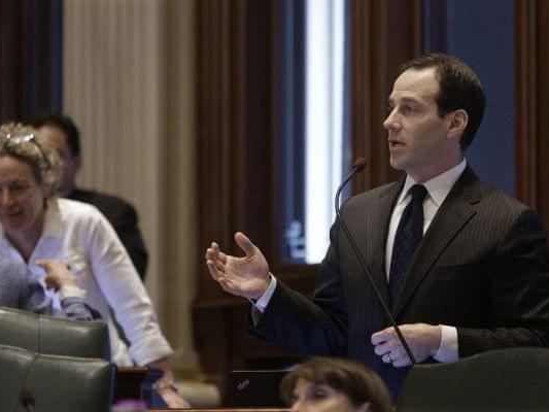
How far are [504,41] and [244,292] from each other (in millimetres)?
4730

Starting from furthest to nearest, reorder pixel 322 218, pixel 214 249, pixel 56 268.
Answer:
pixel 322 218, pixel 56 268, pixel 214 249

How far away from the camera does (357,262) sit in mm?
7574

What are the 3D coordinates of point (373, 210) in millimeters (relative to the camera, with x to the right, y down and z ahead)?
(253, 12, 7758)

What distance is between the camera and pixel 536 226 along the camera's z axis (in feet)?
24.1

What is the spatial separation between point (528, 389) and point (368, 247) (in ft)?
7.05

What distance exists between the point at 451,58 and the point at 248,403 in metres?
1.07

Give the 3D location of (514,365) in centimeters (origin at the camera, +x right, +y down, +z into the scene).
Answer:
(44, 29, 553)

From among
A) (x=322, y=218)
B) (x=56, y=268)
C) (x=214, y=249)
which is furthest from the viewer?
(x=322, y=218)

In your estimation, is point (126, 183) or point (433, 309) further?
point (126, 183)

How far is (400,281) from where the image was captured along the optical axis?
7.42m

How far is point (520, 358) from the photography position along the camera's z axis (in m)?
5.53

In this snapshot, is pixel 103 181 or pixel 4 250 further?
pixel 103 181

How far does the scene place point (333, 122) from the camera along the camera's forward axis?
13914 millimetres

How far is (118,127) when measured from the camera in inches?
614

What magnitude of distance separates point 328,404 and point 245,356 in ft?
31.1

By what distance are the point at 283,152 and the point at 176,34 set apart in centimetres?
122

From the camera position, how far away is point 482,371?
5.59m

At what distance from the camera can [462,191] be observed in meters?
7.57

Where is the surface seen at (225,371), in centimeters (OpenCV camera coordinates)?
(-24, 80, 1463)

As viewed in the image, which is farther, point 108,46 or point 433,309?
point 108,46

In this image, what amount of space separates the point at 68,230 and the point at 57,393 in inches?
165

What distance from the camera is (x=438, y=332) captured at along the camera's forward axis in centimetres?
699
